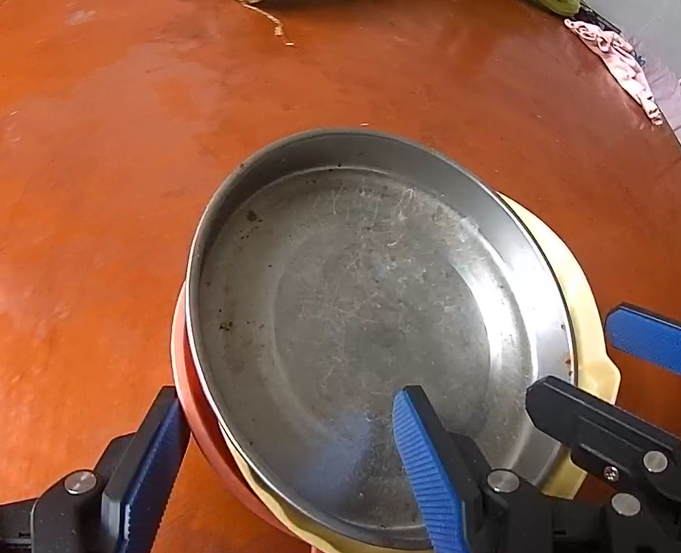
Query: So how far is the spot at pixel (308, 242) from the steel plate at (372, 324) in cm? Leave out the unit.
Result: 3.2
Query: Depth reading at the table at (49, 138) in cm? Leave out the unit.
Result: 15.7
Query: Give an estimate of the distance between the table at (49, 138) and the red bowl at (222, 460). Give it in cm. Leave out the unit.
Result: 15.8
Query: What's the depth to the steel plate at (372, 324) in cm? Leave out the unit.
Result: 13.8
Query: Please compare the red bowl at (222, 460) and the spot at pixel (125, 351) and say which is nearer to the camera.
Result: red bowl at (222, 460)
Query: Can you see whether the spot at pixel (411, 17) or the spot at pixel (61, 8) is farther from the camera?
Result: spot at pixel (411, 17)
